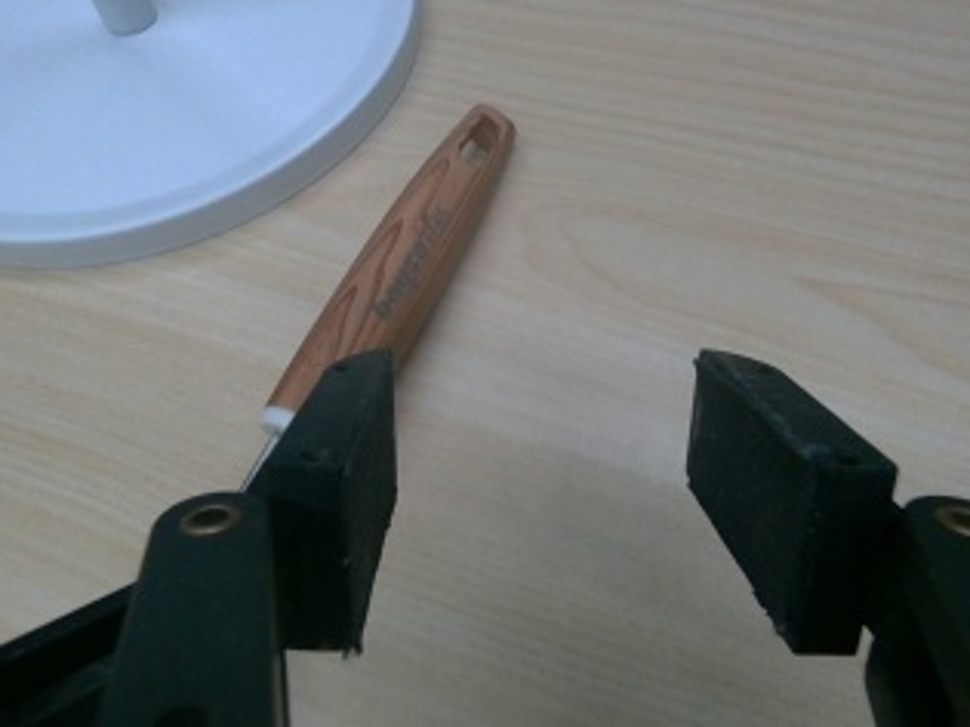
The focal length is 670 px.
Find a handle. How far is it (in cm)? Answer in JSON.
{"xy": [389, 291], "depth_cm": 17.4}
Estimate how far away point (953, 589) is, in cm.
5.7
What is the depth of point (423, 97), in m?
0.231
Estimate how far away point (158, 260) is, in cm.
20.4
